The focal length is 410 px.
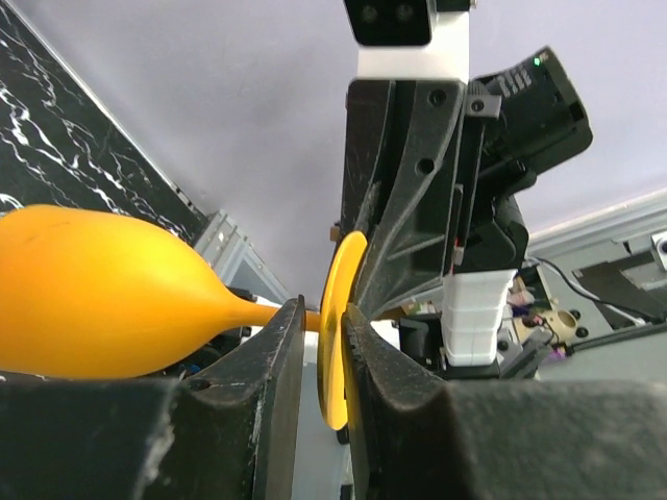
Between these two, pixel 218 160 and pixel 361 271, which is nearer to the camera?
pixel 361 271

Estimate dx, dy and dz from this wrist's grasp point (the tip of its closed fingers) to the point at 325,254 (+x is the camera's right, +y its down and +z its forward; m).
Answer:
(0.001, -0.015, 0.624)

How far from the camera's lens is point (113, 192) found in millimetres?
563

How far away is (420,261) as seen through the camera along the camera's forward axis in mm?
214

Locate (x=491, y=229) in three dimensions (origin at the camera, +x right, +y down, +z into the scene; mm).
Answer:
(122, -17, 299)

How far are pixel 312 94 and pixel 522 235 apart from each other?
1.248 feet

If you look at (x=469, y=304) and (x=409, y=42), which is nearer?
(x=409, y=42)

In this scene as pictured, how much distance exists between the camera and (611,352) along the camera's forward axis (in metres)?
2.397

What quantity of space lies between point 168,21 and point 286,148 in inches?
9.15

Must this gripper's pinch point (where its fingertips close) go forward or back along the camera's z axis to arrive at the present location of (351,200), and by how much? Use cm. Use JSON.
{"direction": "forward", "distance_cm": 4.0}

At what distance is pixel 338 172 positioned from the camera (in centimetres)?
65.6

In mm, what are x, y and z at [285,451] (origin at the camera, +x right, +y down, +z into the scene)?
(-9, 42, 85)

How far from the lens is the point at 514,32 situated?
1.592 feet

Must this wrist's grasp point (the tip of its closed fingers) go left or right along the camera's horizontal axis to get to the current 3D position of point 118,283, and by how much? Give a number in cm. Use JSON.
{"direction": "left", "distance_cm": 7.9}

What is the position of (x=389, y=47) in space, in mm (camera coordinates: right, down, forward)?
(32, -104, 206)

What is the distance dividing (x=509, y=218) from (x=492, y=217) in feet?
0.060

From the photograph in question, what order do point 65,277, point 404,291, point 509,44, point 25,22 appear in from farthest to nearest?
point 25,22, point 509,44, point 404,291, point 65,277

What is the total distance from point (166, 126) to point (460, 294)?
1.700 ft

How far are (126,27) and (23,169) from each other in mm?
246

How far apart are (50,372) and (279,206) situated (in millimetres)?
569

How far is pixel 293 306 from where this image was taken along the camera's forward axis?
0.128 meters

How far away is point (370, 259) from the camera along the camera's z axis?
171 mm

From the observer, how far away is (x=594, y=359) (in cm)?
242.7

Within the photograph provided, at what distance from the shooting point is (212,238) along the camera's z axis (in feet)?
2.303

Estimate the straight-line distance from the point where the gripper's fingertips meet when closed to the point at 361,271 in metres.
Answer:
0.026

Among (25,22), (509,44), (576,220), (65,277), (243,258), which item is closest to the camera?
(65,277)

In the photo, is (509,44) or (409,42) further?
(509,44)
